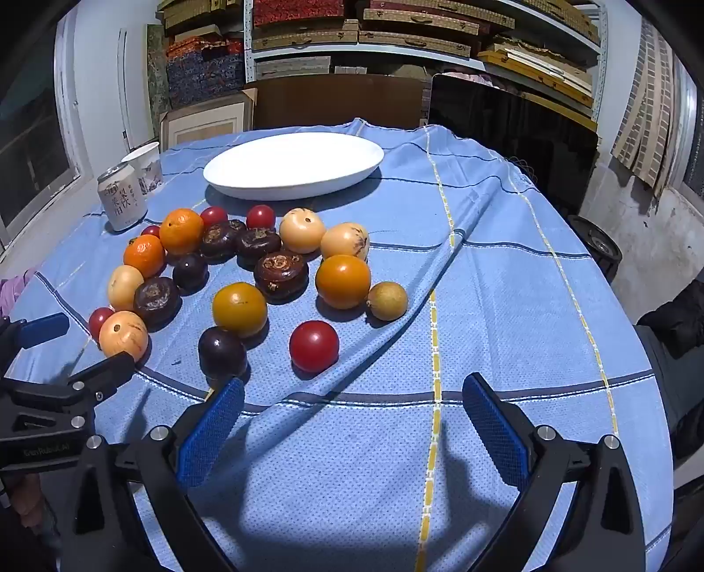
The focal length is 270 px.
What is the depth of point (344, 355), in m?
0.16
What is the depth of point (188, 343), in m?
0.17
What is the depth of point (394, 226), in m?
0.27
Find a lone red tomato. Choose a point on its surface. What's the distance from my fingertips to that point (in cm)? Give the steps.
Where the fingertips would meet: pixel (356, 374), depth ~ 12.9 cm
Lone red tomato: pixel (313, 346), depth ~ 14.6 cm
Ahead = object depth - fingertip depth = 14.6 - 12.9 = 1.7 cm
Right of the fingertips ~ -2.3 cm
Down from the fingertips ~ -1.1 cm
Distance = sqrt(ahead**2 + right**2 + down**2) = sqrt(1.7**2 + (-2.3)**2 + (-1.1)**2) = 3.1 cm
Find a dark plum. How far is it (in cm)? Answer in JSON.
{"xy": [222, 352], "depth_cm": 13.5}
